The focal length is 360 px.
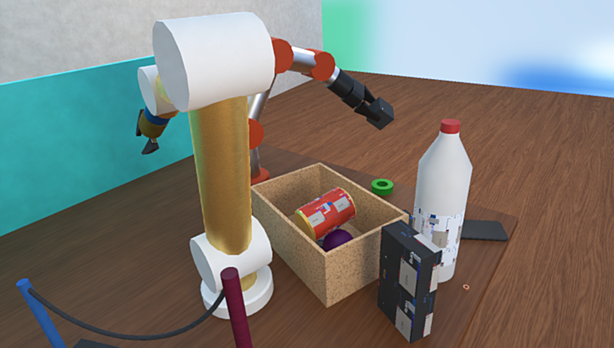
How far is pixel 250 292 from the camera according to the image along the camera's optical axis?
648 mm

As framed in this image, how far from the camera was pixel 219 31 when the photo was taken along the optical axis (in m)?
0.40

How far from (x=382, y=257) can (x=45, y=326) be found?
1.636ft

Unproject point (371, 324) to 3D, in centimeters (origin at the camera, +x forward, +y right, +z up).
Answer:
(61.5, 11.0, -25.9)

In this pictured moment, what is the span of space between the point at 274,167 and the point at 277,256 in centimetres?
44.4

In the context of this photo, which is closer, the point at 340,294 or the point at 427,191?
the point at 427,191

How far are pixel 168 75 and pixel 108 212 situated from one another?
71.4 centimetres

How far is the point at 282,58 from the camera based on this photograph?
922mm

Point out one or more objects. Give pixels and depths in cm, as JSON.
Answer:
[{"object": "bottle", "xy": [443, 194], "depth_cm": 60.0}, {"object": "box", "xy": [381, 112], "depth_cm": 117.3}, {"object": "can", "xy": [325, 214], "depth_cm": 69.7}]

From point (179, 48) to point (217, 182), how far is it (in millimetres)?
197

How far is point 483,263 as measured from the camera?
729 mm

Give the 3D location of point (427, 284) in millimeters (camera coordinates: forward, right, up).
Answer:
(528, 178, -163)

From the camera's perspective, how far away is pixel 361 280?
680 mm

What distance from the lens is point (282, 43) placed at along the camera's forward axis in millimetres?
907

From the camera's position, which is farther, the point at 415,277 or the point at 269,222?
the point at 269,222

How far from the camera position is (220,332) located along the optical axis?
61.8cm

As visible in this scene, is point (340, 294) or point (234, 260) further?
point (340, 294)

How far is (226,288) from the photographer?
1.138 feet
